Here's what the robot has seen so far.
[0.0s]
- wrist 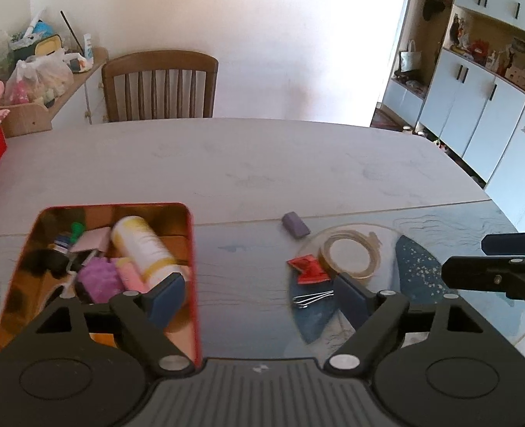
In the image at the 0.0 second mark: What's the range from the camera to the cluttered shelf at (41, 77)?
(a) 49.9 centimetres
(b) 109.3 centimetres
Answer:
(a) 49.9 centimetres
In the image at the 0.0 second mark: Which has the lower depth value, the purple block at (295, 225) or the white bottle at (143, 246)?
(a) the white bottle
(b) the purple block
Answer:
(a) the white bottle
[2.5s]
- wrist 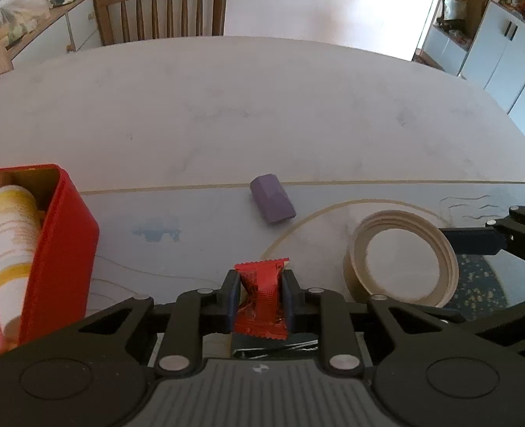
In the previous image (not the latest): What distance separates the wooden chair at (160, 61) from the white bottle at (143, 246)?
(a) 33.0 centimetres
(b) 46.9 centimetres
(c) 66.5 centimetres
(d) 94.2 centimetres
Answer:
(d) 94.2 centimetres
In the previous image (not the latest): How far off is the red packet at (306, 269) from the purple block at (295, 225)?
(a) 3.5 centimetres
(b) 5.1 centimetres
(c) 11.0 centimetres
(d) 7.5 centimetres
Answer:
(d) 7.5 centimetres
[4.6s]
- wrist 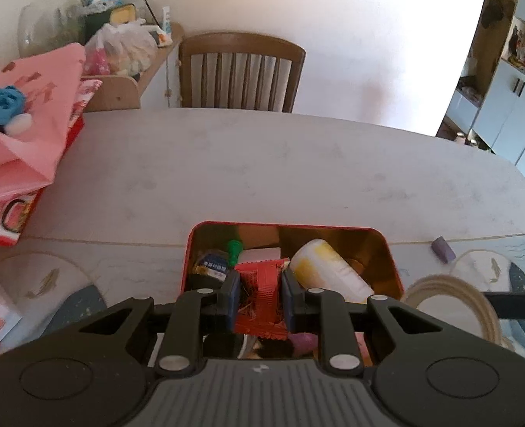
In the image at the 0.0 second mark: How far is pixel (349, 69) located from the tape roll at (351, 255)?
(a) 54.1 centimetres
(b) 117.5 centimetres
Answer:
(b) 117.5 centimetres
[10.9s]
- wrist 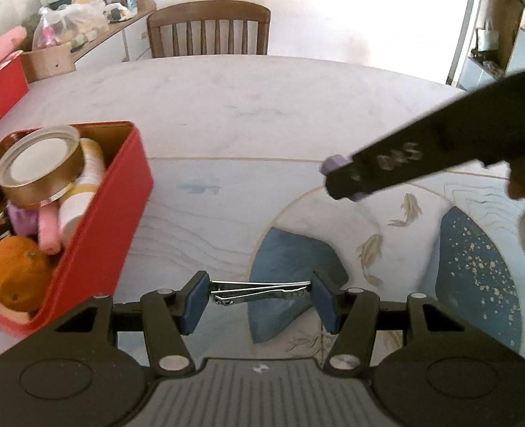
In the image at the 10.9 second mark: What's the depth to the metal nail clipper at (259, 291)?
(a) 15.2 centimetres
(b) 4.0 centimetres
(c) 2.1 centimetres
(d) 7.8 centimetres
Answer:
(a) 15.2 centimetres
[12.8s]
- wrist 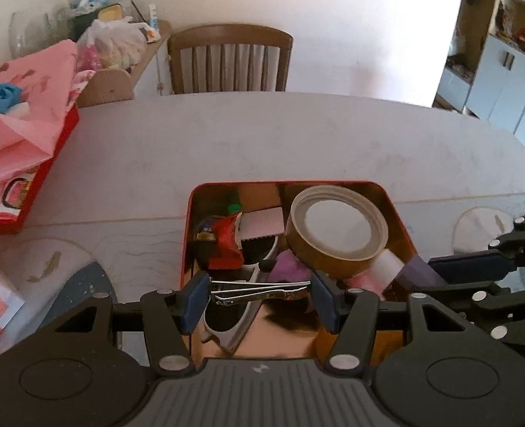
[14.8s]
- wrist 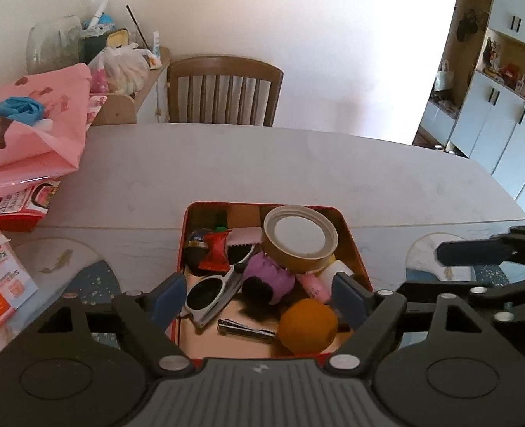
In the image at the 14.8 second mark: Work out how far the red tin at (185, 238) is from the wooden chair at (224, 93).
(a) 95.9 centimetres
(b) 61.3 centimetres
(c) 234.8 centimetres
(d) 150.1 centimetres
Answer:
(a) 95.9 centimetres
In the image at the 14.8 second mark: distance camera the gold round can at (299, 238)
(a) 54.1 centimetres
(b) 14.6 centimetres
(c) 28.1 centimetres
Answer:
(c) 28.1 centimetres
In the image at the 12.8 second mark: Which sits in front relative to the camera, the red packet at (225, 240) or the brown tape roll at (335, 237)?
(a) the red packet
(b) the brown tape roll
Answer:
(b) the brown tape roll
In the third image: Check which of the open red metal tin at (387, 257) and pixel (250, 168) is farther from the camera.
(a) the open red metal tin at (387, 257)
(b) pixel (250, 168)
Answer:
(b) pixel (250, 168)
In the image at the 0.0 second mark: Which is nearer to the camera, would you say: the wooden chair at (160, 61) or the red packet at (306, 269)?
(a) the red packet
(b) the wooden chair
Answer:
(a) the red packet
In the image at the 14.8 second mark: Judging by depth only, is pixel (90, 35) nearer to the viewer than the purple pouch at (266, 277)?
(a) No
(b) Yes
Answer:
(a) No
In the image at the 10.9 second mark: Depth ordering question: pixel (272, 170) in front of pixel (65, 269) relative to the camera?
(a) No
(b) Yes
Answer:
(a) No
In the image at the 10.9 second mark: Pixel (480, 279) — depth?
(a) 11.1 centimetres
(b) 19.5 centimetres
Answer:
(b) 19.5 centimetres
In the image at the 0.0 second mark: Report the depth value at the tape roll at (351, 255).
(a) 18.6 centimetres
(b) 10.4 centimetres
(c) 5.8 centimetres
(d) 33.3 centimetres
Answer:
(d) 33.3 centimetres
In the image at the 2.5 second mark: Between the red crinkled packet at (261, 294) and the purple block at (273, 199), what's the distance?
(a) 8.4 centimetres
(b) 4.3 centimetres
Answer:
(a) 8.4 centimetres
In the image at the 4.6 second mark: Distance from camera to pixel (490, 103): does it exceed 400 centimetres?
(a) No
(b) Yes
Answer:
(a) No
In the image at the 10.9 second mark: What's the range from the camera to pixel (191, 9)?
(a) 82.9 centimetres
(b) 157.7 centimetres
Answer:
(a) 82.9 centimetres
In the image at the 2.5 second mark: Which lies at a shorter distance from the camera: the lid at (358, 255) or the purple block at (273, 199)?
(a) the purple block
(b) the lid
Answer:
(b) the lid
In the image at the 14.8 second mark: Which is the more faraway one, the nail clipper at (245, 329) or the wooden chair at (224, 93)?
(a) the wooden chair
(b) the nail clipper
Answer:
(a) the wooden chair
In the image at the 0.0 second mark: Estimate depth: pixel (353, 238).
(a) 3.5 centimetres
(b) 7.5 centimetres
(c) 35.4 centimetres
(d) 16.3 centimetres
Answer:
(c) 35.4 centimetres
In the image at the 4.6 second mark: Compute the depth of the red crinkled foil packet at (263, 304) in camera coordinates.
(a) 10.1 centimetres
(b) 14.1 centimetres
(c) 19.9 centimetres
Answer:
(b) 14.1 centimetres
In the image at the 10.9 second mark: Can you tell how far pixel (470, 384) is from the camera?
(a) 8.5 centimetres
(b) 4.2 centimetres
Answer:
(b) 4.2 centimetres
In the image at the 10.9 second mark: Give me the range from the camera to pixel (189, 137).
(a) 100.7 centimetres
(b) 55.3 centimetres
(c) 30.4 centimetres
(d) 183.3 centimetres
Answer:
(c) 30.4 centimetres
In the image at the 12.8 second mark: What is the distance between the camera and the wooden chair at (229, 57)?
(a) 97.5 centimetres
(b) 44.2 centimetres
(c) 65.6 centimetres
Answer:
(a) 97.5 centimetres
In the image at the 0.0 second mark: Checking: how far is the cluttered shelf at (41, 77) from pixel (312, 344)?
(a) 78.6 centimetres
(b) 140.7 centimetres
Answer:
(a) 78.6 centimetres
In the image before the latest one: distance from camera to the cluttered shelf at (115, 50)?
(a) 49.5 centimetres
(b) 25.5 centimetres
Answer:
(a) 49.5 centimetres
